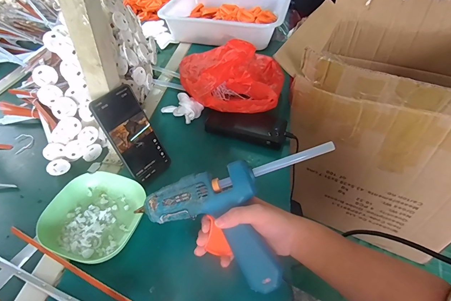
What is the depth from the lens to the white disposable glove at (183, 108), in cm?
61.8
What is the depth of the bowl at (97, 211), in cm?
43.4
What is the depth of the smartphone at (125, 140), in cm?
47.2
